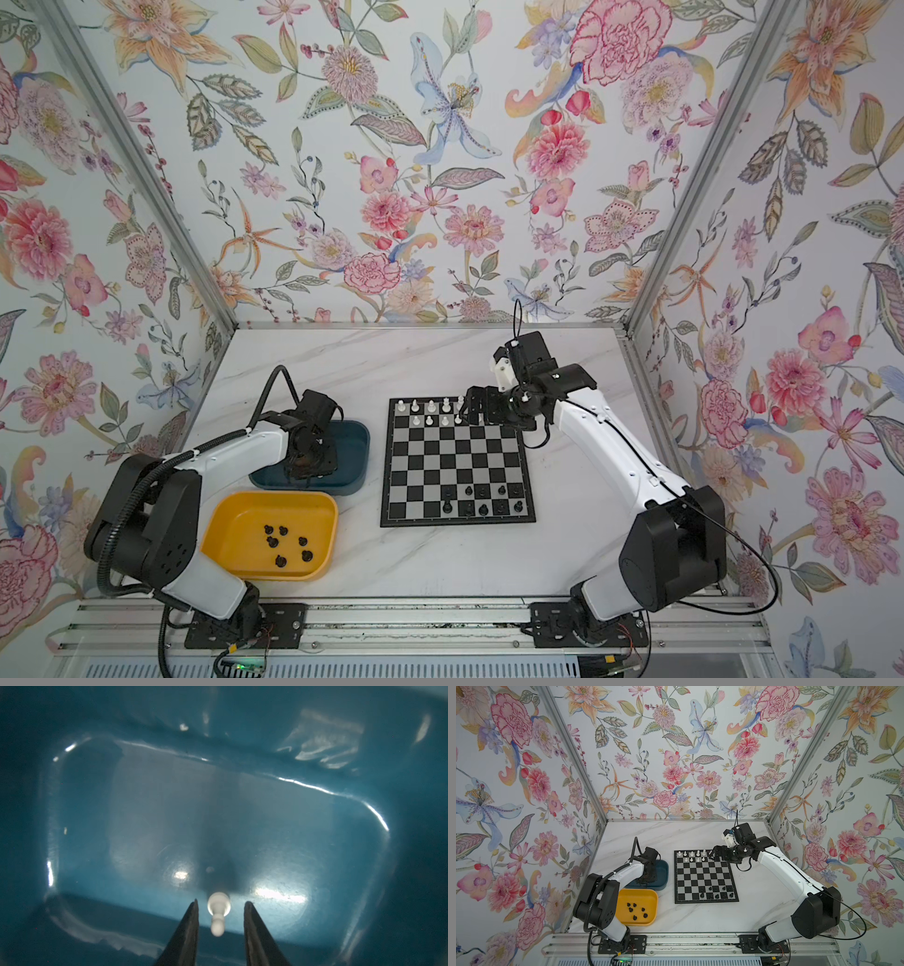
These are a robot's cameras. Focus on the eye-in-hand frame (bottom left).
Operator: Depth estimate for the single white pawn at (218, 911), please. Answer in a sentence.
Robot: It's about 0.102 m away.
